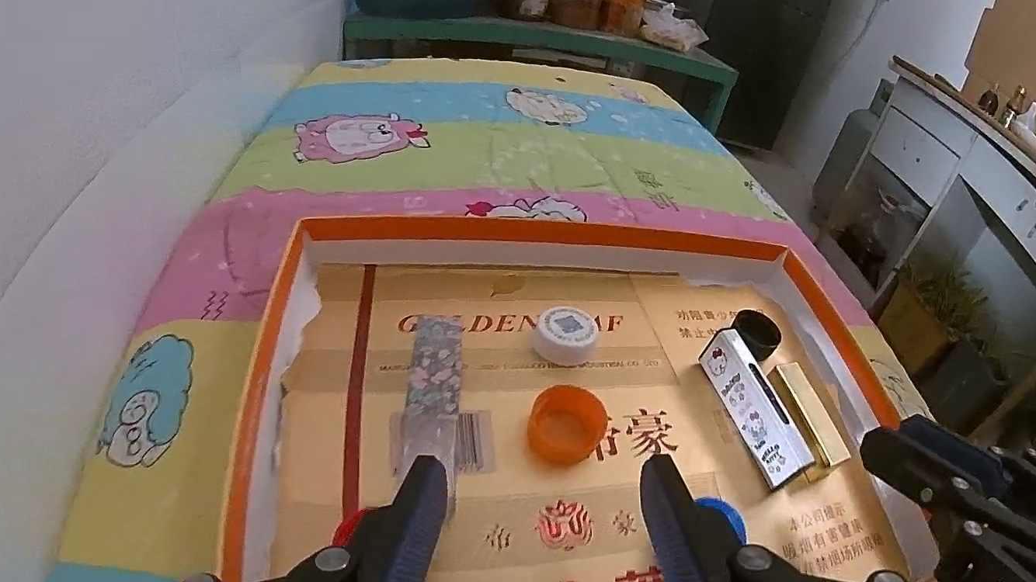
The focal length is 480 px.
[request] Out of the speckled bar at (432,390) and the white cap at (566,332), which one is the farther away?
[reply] The white cap.
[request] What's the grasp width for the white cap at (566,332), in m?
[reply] Approx. 0.029 m.
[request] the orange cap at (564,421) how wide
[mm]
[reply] Approx. 31 mm.
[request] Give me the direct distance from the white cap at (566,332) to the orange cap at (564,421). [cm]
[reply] Approx. 4.5 cm.
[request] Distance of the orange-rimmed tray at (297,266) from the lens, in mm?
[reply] Approx. 209 mm.
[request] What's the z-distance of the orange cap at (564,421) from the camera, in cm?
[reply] Approx. 19.2 cm.
